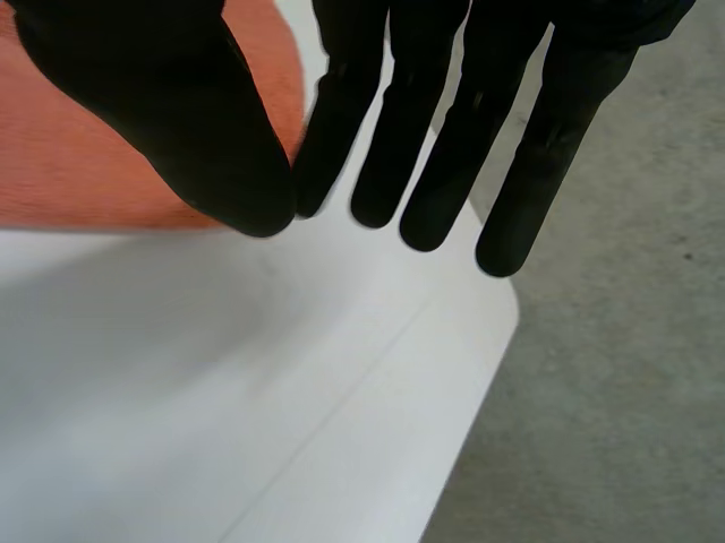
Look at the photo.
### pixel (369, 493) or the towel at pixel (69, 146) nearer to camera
towel at pixel (69, 146)

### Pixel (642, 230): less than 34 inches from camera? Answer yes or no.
yes

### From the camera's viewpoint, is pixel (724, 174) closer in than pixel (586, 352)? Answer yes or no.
yes

